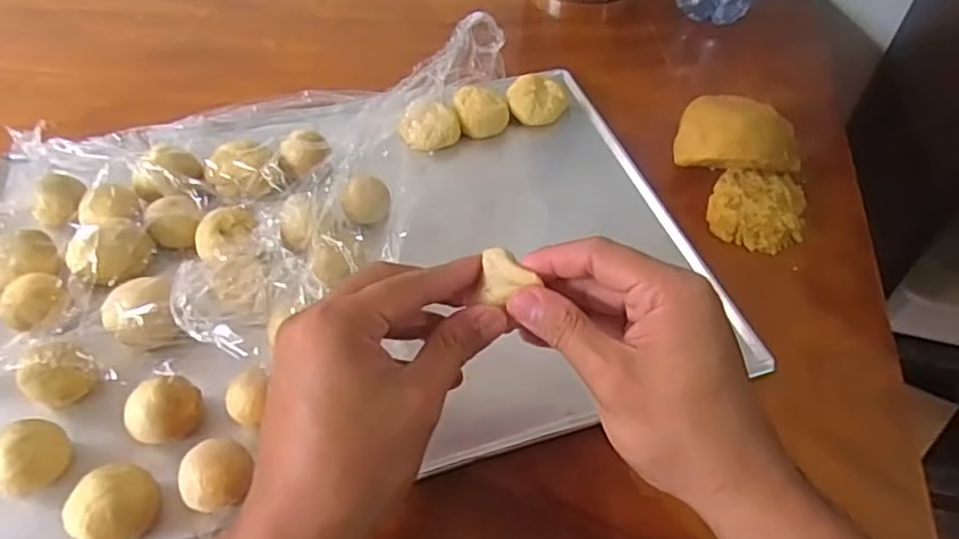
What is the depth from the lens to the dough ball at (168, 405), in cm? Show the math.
Opposite edges: (123, 409), (204, 409)
Real size across the view: about 4.3 cm
Size in the image = 204 - 123 = 81 px
Focal length: about 670 px
Depth = focal length * real size / size in the image = 670 * 4.3 / 81 = 35.6 cm
